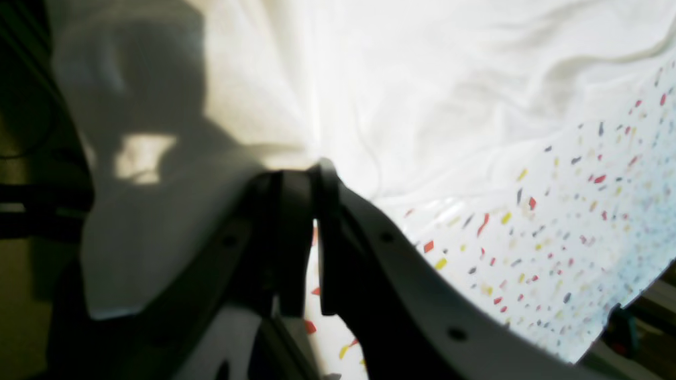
Input: What is the true 3D distance from the point at (550, 232) to the point at (220, 334)? No need to be exact.
Output: Approximately 14 inches.
Input: How far is the point at (597, 42) from where the picture was taken? No need to be exact.
Output: Estimated at 11 inches.
Input: Is the point at (106, 186) nearer the camera than the point at (550, 232) is? Reply YES or NO.
Output: YES
Input: does the camera sit more than 2 inches from the point at (220, 334)
Reply YES or NO.
Output: YES
